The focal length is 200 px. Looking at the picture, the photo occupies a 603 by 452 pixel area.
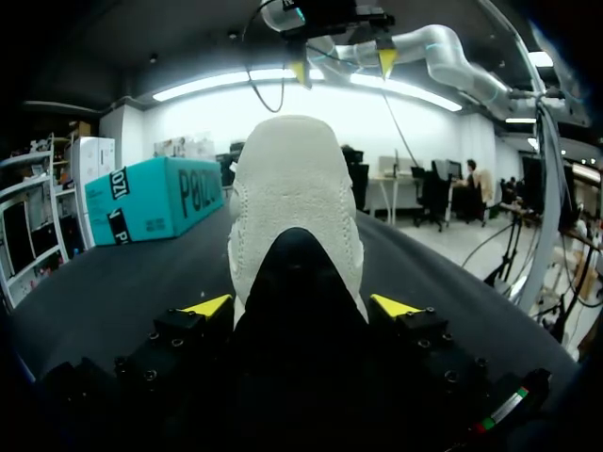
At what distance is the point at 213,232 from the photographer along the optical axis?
0.35 meters

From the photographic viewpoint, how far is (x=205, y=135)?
2.76 meters

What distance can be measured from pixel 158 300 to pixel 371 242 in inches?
10.40

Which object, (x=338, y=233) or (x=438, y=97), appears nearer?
(x=338, y=233)

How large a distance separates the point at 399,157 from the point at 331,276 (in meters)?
3.90

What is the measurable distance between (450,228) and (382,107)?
8.190 ft

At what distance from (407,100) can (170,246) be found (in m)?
4.38

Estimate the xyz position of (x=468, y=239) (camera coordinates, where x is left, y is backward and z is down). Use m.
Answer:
(-2.523, -2.228, 0.130)

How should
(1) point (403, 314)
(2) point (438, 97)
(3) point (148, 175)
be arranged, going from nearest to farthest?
1. (1) point (403, 314)
2. (3) point (148, 175)
3. (2) point (438, 97)

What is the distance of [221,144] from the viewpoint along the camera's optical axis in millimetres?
2855

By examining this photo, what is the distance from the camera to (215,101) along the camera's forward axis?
2.63 metres

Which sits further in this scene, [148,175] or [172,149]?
[172,149]

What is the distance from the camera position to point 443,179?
2.15 metres

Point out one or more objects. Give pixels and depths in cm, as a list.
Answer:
- teal box (155, 198): 29.7 cm

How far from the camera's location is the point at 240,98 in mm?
2679

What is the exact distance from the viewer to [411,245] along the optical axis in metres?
0.24

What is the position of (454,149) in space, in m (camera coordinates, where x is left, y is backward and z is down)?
(-3.485, -3.264, -1.869)

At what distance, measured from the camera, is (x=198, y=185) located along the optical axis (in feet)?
1.48
